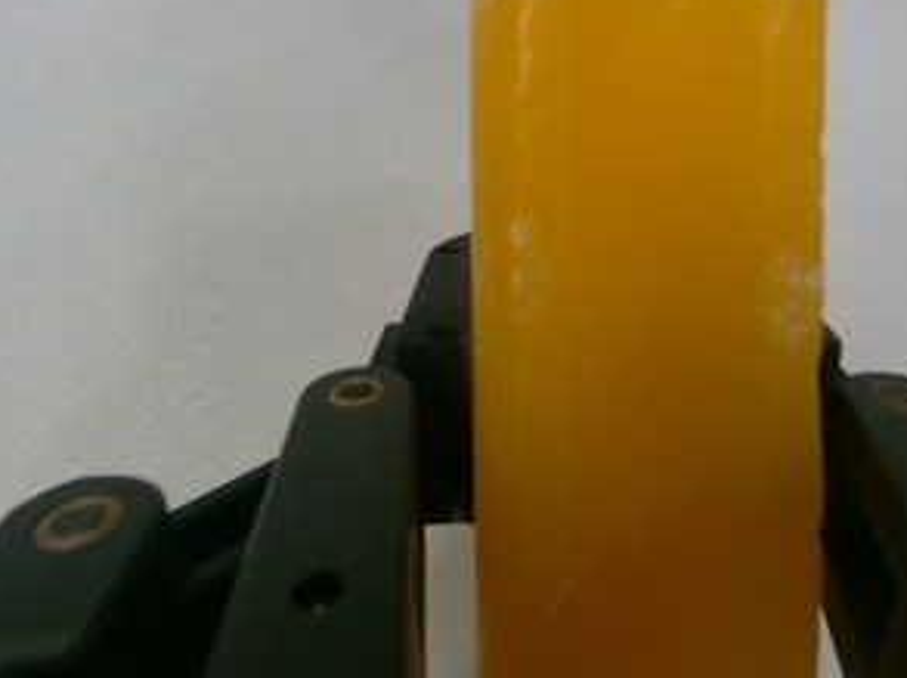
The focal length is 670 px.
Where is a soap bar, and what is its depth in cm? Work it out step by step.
Location: (648, 60)
Edge pixels: (475, 309), (818, 309)
Size in the image = 818 - 475 = 343 px
Actual size ~ 3.7 cm
Distance from the camera = focal length * actual size / size in the image = 670 * 3.7 / 343 = 7.2 cm
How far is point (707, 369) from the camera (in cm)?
7.1
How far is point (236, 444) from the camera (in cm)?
14.7
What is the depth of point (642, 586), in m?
0.073
